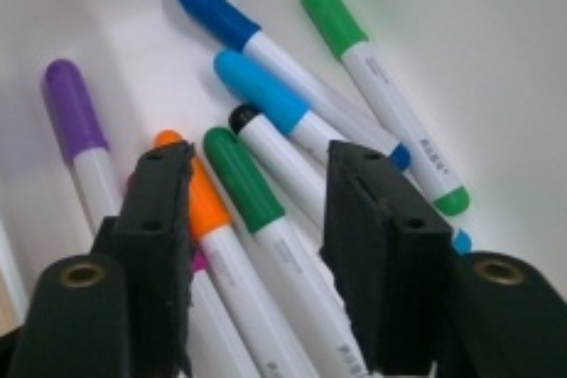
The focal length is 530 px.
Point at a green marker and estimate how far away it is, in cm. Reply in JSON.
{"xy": [443, 187], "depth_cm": 23.1}
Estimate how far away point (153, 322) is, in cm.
7.7
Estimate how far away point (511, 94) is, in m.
0.208
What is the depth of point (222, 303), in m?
0.207
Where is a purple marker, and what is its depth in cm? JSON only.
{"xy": [79, 136], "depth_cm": 21.6}
